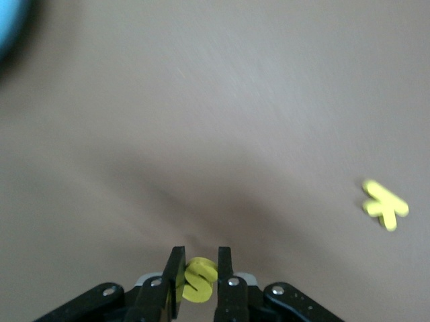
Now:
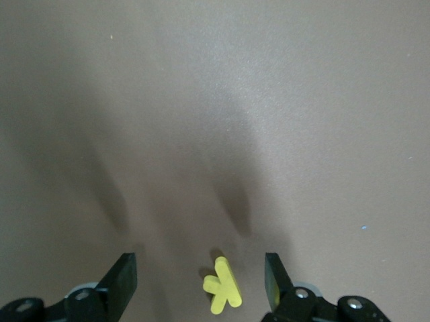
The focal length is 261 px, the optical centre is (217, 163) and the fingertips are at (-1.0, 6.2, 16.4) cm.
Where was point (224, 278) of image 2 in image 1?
[381, 195]
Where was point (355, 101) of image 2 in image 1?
out of view
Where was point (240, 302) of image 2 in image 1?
[408, 207]
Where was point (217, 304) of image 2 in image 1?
[388, 218]
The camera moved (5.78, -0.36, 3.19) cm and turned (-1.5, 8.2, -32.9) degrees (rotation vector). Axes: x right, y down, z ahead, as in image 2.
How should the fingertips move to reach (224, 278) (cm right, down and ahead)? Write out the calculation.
Same point in image 1: (381, 195)
Lens distortion: small
Corrected for the turn = (381, 195) rotated by (1.5, -8.2, 32.9) degrees = (296, 254)
Shift in x = 296 - 224 = 72 px
Pixels from centre = 296 - 217 = 79 px
Depth = (focal length · move right - pixels from centre · move ahead) / shift = (261 · 5.78 - 79 · 3.19) / 72 = (1508.58 - 252.01) / 72 = 1256.57 / 72 = 17.5 cm
Right of the camera = (x - centre x) · depth / focal length = (224 - 217) · 17.5 / 261 = 0.5 cm
Down from the camera = (y - centre y) · depth / focal length = (278 - 163) · 17.5 / 261 = 7.7 cm
Offset = (right, down, depth) - fingertips = (0.5, 7.7, 17.5) - (-1.0, 6.2, 16.4) = (1.5, 1.5, 1.1) cm
If I closed now, would that point be between the fingertips? maybe
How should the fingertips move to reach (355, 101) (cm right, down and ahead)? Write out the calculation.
Same point in image 1: out of view, so can't triangulate
Estimated depth ≈ 16.3 cm
Right of the camera = (x - centre x) · depth / focal length = (355 - 217) · 16.3 / 261 = 8.6 cm
Down from the camera = (y - centre y) · depth / focal length = (101 - 163) · 16.3 / 261 = -3.9 cm
Offset = (right, down, depth) - fingertips = (8.6, -3.9, 16.3) - (-1.0, 6.2, 16.4) = (9.6, -10.1, -0.1) cm
If I closed now, would that point be between the fingertips? no
